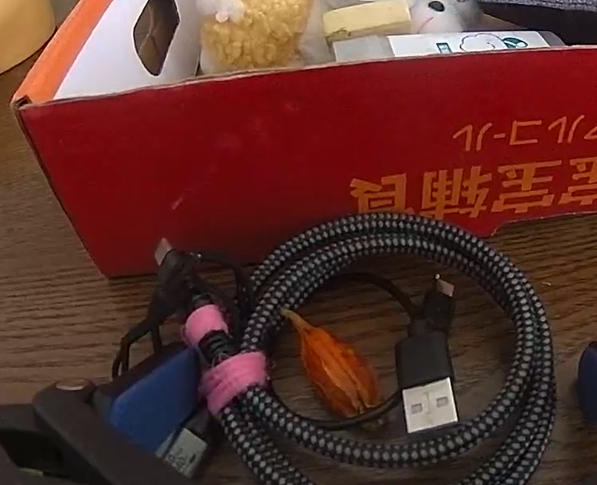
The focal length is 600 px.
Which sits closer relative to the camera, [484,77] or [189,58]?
[484,77]

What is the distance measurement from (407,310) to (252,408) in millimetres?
50

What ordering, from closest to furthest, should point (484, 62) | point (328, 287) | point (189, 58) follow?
point (484, 62) → point (328, 287) → point (189, 58)

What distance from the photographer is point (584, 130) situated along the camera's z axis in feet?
0.49

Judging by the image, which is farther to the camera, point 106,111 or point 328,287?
point 328,287

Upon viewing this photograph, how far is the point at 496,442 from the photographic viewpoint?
0.458ft

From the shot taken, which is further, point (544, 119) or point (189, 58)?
point (189, 58)

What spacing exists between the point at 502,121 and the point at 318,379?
0.08 metres

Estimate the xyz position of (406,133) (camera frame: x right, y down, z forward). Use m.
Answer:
(0.028, -0.028, 0.151)

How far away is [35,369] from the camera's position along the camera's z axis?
179 mm

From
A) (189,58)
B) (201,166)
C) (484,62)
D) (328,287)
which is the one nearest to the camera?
(484,62)

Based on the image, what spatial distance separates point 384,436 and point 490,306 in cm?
5.2

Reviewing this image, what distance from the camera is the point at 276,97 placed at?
143 millimetres

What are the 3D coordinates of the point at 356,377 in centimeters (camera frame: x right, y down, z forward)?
(1.4, 3.4, 14.6)

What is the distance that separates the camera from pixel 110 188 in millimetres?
166

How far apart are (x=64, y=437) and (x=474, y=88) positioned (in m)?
0.12

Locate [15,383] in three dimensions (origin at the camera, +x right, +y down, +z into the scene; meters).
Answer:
(-0.094, 0.046, 0.176)

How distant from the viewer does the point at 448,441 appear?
128 millimetres

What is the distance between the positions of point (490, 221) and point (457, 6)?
0.324 feet

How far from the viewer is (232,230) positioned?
0.18m

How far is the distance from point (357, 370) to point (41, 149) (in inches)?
4.12

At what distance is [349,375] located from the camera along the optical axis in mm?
146

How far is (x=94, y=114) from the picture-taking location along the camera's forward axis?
0.15m
